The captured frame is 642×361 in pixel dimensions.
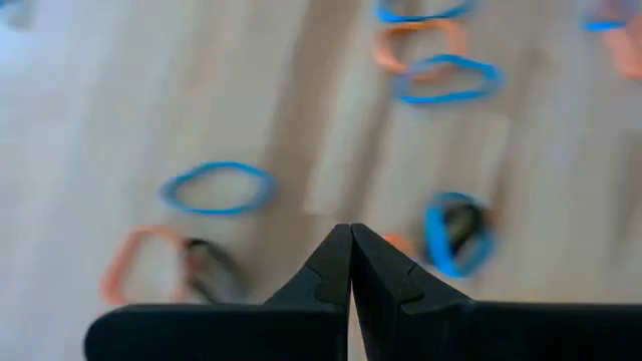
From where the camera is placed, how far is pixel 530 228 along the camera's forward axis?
0.798 ft

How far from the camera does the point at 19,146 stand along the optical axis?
0.765 feet

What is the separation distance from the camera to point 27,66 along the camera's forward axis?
238mm

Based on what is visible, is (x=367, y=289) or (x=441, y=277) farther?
(x=441, y=277)

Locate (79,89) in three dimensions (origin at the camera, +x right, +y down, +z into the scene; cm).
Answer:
(-18.0, -6.9, 23.8)

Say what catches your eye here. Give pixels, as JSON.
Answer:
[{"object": "blue band", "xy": [218, 188]}]

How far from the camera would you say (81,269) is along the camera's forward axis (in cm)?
22.8

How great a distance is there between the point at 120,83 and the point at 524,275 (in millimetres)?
333

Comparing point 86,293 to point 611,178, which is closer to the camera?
point 86,293

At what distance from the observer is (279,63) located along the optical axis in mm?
246

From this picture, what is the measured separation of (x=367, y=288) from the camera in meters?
0.079

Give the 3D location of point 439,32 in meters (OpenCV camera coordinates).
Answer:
(0.091, -0.118, 0.252)

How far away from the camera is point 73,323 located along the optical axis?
0.738 ft

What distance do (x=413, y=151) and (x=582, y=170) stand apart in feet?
0.435

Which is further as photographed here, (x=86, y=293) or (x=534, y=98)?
(x=534, y=98)

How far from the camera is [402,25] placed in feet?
0.822

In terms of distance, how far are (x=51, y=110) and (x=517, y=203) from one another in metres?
0.353

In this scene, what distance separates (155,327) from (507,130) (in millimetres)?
272
